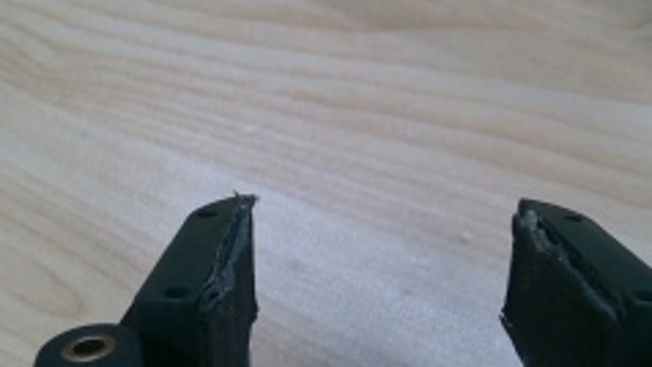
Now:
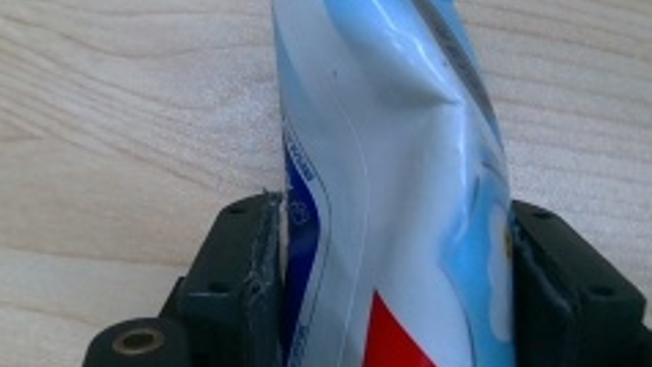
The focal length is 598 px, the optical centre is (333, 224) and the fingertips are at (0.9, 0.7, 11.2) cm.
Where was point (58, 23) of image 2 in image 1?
out of view
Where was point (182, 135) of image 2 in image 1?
[614, 38]
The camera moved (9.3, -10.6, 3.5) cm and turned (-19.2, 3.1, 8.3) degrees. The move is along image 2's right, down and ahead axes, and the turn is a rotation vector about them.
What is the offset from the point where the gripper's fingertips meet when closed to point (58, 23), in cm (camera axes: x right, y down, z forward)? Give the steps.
Match in image 1: out of view, so can't triangulate
Estimated depth ~ 12.4 cm
Right of the camera = (x - centre x) * depth / focal length = (58 - 333) * 12.4 / 598 = -5.7 cm
Down from the camera = (y - centre y) * depth / focal length = (23 - 224) * 12.4 / 598 = -4.2 cm
Offset = (right, down, depth) - fingertips = (-5.7, -4.2, 12.4) - (0.9, 0.7, 11.2) = (-6.6, -4.9, 1.2) cm
Would closing now pinch that exact spot? no
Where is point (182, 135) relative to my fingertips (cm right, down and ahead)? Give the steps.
Match in image 1: (614, 38)
Lens distortion: small
With the camera's turn undone = (614, 38) rotated by (19.2, -3.1, -8.3) degrees = (576, -256)
Disparity in x = 576 - 182 = 394 px
Pixels from centre = 576 - 333 = 243 px
Depth = (focal length * move right - pixels from centre * move ahead) / disparity = (598 * 9.3 - 243 * 3.5) / 394 = (5561.4 - 850.5) / 394 = 4710.9 / 394 = 12.0 cm
Right of the camera = (x - centre x) * depth / focal length = (182 - 333) * 12.0 / 598 = -3.0 cm
Down from the camera = (y - centre y) * depth / focal length = (135 - 224) * 12.0 / 598 = -1.8 cm
Offset = (right, down, depth) - fingertips = (-3.0, -1.8, 12.0) - (0.9, 0.7, 11.2) = (-3.9, -2.5, 0.8) cm
Would closing now pinch that exact spot? no
